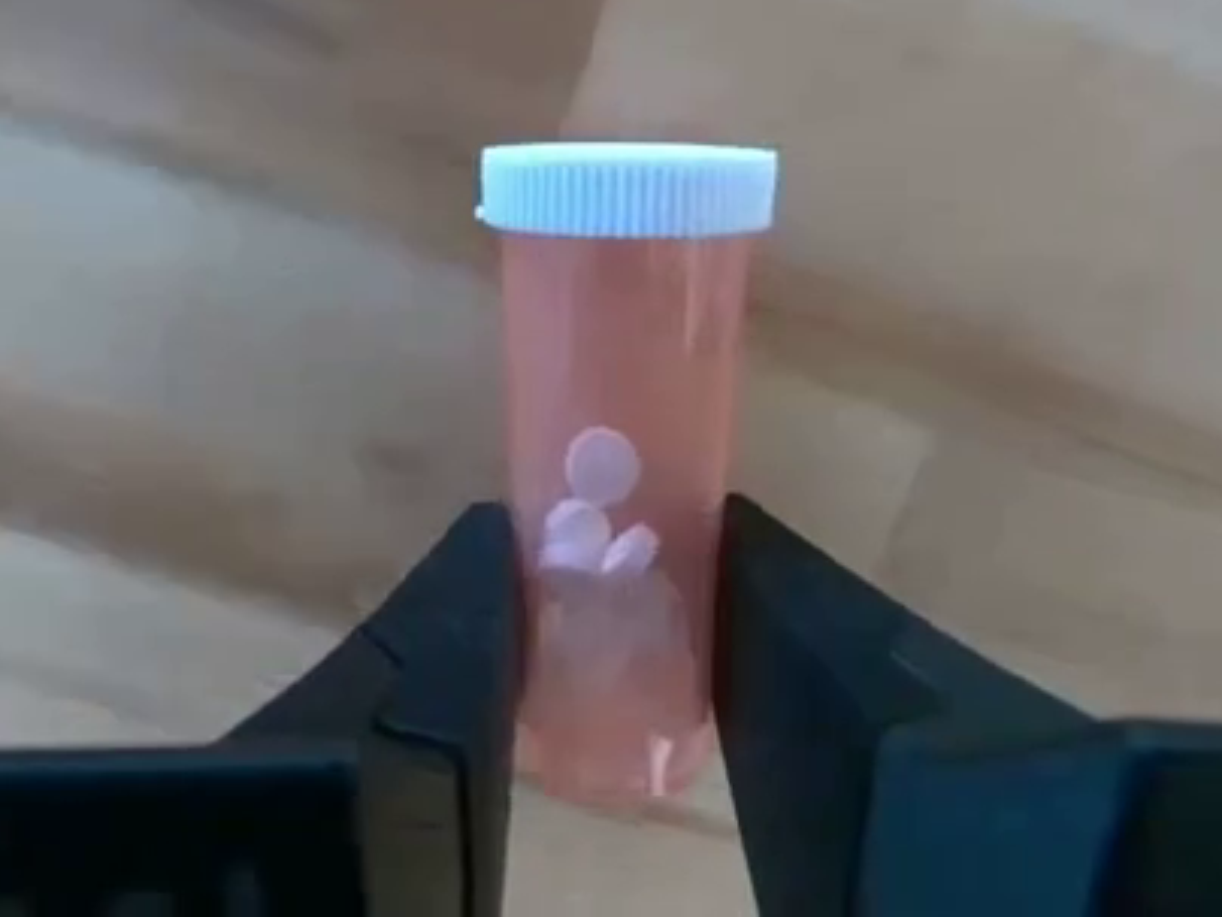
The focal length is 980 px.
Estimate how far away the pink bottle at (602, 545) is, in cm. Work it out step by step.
Actual size ≈ 6.1 cm
Opposite edges: (584, 799), (631, 144)
Apparent size = √((631 − 584)² + (799 − 144)²) = 657 px
Depth = focal length × actual size ÷ apparent size = 980 × 6.1 ÷ 657 = 9.1 cm
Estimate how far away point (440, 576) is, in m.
0.084
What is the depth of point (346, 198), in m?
0.104
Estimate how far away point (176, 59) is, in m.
0.101
